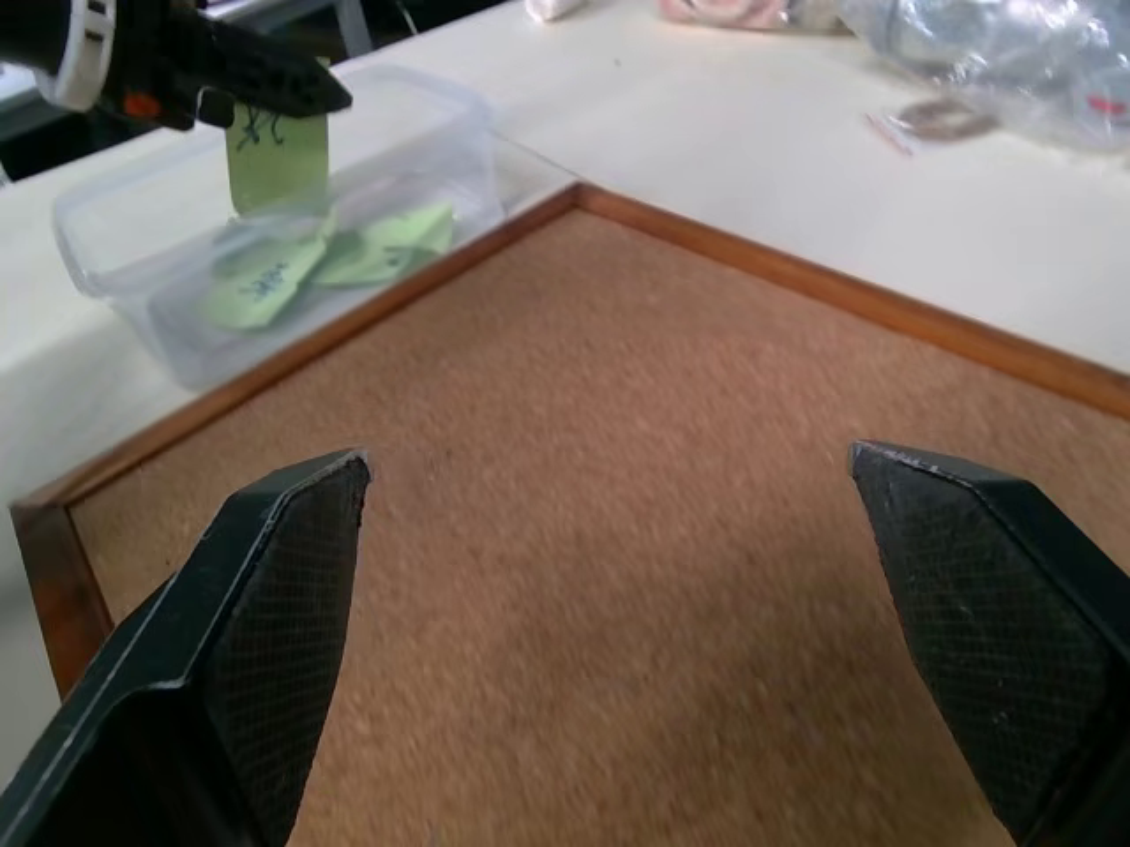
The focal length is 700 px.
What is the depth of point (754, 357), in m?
0.255
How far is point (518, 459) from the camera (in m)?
0.241
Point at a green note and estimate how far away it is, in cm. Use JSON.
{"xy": [276, 154], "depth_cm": 32.8}
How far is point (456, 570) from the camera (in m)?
0.212
